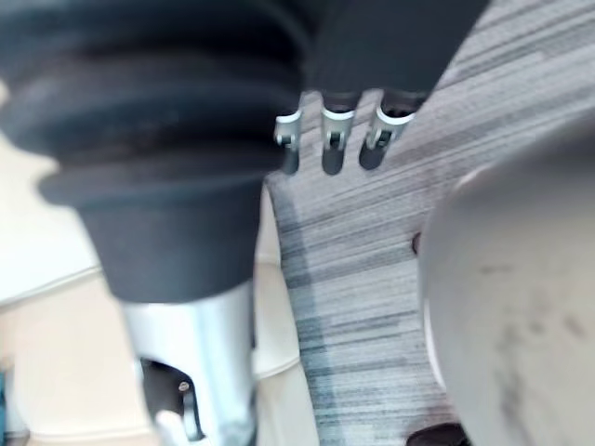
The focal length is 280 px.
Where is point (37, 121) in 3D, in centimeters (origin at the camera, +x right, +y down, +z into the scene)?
(-6.3, -2.8, 6.9)

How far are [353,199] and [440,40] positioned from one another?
0.591 metres

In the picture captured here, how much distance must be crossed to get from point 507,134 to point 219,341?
0.678 meters

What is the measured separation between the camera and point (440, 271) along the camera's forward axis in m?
0.129

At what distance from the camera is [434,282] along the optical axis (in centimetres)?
13.2

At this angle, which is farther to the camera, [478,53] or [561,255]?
[478,53]

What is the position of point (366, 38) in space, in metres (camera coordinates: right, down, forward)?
(0.018, -0.046, 0.066)

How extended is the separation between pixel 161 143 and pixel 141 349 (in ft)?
0.158

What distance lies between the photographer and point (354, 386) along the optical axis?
0.591 metres

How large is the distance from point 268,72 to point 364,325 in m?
0.607

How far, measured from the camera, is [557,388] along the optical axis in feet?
0.282

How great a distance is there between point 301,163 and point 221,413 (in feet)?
2.225

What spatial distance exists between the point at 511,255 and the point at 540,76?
65.5 cm

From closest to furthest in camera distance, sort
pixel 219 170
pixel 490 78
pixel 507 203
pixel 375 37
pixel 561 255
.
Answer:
pixel 219 170, pixel 375 37, pixel 561 255, pixel 507 203, pixel 490 78

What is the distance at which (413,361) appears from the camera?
1.818ft

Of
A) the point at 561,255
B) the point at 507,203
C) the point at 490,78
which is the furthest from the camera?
the point at 490,78

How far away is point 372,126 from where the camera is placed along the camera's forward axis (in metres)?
0.127

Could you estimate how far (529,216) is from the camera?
103mm

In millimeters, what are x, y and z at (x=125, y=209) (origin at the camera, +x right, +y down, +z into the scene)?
(-27, -4, 47)

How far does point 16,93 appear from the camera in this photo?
6.4 centimetres

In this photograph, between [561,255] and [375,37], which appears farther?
[561,255]

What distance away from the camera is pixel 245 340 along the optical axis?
2.72 inches

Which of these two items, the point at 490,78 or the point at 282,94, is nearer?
the point at 282,94
